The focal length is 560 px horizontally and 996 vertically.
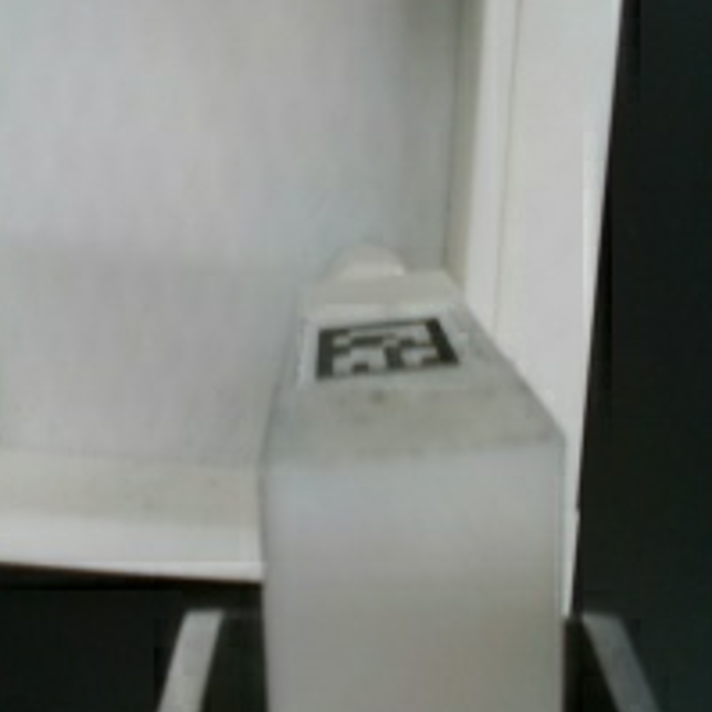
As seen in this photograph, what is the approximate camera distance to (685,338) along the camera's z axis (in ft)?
0.496

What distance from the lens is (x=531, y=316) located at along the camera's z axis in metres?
0.120

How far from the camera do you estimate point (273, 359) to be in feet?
0.480

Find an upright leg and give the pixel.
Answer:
[402,499]

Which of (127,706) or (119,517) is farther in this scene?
(127,706)

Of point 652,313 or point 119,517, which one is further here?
point 652,313

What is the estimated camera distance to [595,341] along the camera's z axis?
0.150 m

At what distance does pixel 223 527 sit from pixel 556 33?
3.60 inches

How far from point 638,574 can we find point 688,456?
2.3 cm

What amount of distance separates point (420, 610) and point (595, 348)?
109 millimetres

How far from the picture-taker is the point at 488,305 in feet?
0.391

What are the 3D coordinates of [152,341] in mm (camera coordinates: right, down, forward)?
(-52, -2, 145)

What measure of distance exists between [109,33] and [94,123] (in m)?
0.013

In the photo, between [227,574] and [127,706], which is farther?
[127,706]

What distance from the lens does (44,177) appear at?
0.457 ft

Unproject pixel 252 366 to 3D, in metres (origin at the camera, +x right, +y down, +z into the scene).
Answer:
(-0.027, 0.002, 0.146)

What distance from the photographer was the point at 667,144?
145 mm

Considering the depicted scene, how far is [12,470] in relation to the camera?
140 mm
